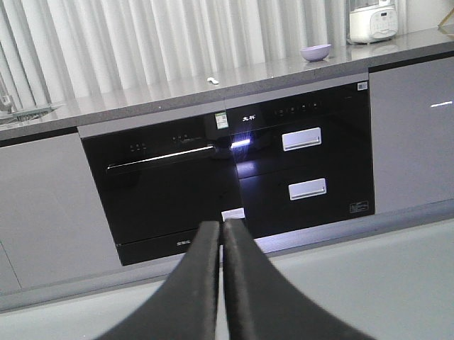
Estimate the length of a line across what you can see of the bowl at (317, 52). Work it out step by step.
Physical size ≈ 11.9 cm
Endpoints: (301, 55), (328, 51)
Apparent size = √((328 − 301)² + (55 − 51)²) = 27 px
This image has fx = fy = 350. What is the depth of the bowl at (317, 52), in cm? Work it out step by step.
Depth = focal length × physical size ÷ apparent size = 350 × 11.9 ÷ 27 = 154.3 cm
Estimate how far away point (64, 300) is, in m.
1.628
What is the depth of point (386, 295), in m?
1.322
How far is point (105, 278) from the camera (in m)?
1.624
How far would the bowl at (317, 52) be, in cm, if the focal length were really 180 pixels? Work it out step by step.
Depth = focal length × physical size ÷ apparent size = 180 × 11.9 ÷ 27 = 79.3 cm
